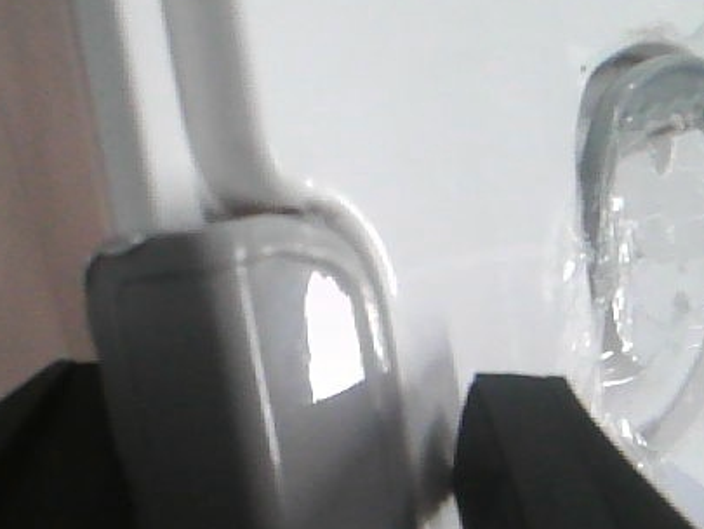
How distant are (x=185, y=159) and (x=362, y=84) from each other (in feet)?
0.091

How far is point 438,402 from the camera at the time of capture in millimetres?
121

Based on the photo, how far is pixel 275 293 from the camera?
0.092m

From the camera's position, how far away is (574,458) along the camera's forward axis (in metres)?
0.092

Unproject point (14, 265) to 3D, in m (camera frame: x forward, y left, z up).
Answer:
(0.120, 0.048, 0.000)

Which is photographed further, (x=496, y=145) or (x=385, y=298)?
(x=496, y=145)

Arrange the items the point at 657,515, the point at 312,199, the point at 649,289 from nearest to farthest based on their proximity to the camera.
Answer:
the point at 657,515 < the point at 312,199 < the point at 649,289

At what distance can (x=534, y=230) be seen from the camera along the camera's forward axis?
0.153 metres

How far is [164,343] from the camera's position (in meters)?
0.090

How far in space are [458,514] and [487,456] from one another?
0.070 feet

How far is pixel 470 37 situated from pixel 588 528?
0.262ft

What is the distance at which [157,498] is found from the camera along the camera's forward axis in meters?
0.095

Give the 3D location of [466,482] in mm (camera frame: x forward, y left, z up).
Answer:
(107, -14, -27)

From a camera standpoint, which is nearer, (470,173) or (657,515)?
(657,515)

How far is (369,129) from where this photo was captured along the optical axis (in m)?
0.114

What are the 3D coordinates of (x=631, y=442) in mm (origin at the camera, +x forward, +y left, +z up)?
(201, -63, -40)

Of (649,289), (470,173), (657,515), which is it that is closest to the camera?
(657,515)

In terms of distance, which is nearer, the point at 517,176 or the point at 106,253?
the point at 106,253

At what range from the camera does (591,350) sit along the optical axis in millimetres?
178

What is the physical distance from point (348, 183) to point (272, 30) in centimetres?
2.2

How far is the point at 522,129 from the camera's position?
0.488 ft

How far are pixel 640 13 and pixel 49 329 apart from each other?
0.461ft
